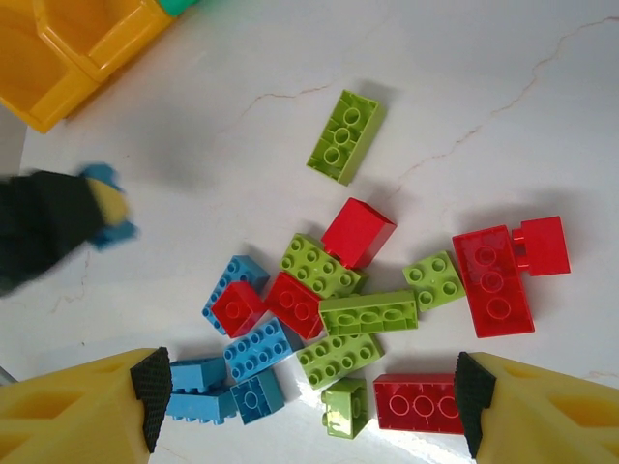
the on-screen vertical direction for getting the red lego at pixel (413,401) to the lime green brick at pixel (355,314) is up
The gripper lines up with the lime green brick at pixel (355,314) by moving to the right.
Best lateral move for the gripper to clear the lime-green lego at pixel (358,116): left.
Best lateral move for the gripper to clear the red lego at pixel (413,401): left.
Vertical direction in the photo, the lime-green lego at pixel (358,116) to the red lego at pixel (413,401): down.
